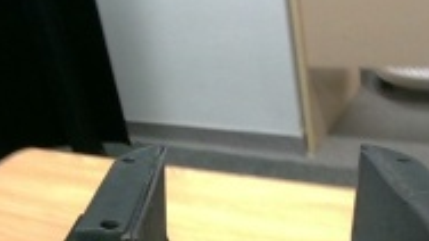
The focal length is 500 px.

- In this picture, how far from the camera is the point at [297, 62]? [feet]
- 5.3ft
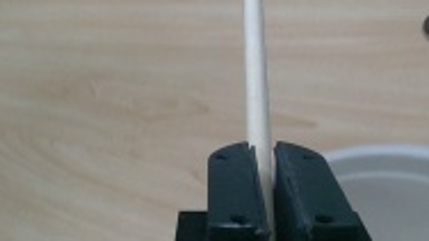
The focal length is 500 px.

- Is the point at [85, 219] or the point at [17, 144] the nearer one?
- the point at [85, 219]
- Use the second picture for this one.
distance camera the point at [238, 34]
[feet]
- 1.2ft
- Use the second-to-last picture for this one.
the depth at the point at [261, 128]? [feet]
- 6.0ft
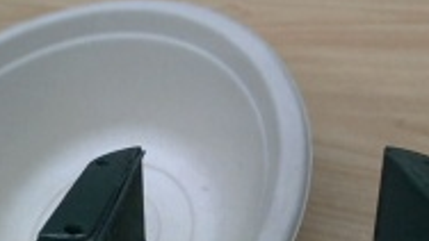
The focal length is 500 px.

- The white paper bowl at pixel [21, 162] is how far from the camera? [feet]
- 0.6ft
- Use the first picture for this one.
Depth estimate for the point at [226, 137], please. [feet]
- 6.2ft
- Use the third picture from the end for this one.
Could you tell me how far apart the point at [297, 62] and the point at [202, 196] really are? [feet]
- 3.8ft
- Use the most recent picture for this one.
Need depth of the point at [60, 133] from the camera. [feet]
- 0.6ft
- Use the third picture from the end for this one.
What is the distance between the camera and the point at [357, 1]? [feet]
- 4.7ft
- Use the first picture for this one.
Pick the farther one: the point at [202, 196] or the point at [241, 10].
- the point at [241, 10]
